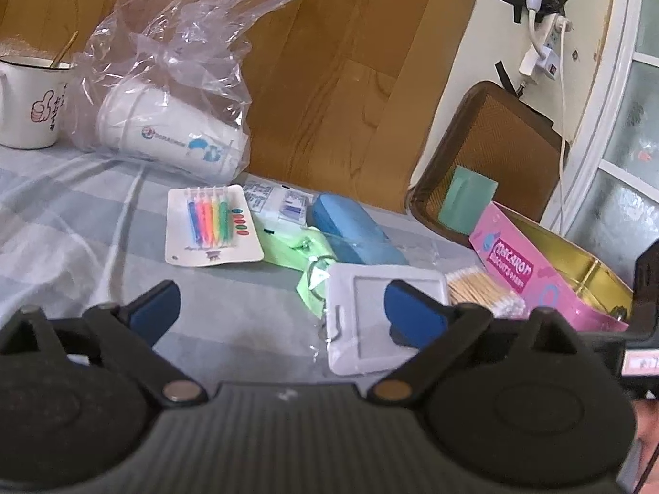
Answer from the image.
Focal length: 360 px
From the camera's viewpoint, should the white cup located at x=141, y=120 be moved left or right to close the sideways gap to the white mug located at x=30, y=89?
Left.

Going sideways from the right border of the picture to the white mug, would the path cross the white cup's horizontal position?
Yes.

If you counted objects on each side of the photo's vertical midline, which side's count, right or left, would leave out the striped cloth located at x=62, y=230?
Right.

